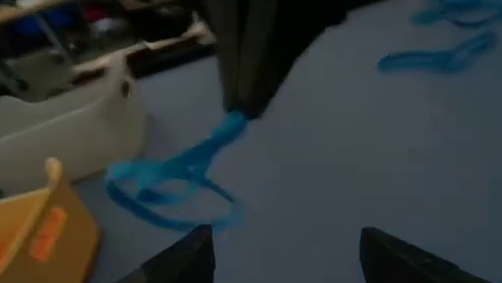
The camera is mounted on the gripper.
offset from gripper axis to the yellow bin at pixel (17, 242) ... Left by 0.171 meters and down by 0.052 meters
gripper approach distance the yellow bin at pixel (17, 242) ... 0.091 meters
